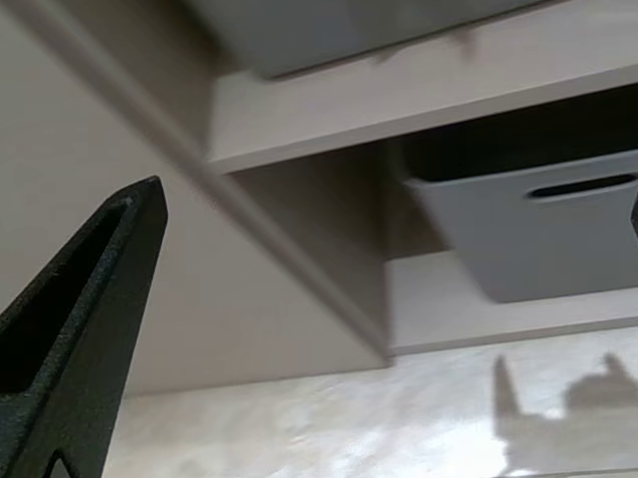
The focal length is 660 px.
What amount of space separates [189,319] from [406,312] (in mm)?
254

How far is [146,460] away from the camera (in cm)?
84.3

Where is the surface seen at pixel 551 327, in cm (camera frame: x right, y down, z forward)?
(25.1, 9.6, 71.0)

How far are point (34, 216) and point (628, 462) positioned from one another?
1.953ft

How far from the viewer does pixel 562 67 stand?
0.368m

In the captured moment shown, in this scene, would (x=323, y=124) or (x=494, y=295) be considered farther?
(x=494, y=295)

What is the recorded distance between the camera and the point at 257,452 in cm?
79.3

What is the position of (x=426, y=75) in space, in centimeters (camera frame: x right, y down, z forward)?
(6.4, -9.9, 39.4)

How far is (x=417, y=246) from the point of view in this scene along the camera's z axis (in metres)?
0.785

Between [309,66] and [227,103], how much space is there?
0.059 metres

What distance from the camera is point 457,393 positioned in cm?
74.0

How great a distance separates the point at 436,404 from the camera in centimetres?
74.4

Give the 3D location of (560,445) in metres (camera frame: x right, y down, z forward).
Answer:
(0.252, 0.216, 0.686)

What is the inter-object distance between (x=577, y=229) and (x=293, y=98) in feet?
0.954

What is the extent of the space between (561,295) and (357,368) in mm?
246

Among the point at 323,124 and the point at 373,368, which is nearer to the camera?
the point at 323,124

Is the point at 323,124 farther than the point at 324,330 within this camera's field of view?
No

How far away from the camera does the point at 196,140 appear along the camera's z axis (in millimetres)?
411

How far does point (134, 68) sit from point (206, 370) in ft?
1.600

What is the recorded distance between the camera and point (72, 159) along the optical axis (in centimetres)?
37.7

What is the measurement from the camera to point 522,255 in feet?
1.974

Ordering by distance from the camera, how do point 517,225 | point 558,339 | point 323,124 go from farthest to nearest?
1. point 558,339
2. point 517,225
3. point 323,124

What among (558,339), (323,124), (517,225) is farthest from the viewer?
(558,339)
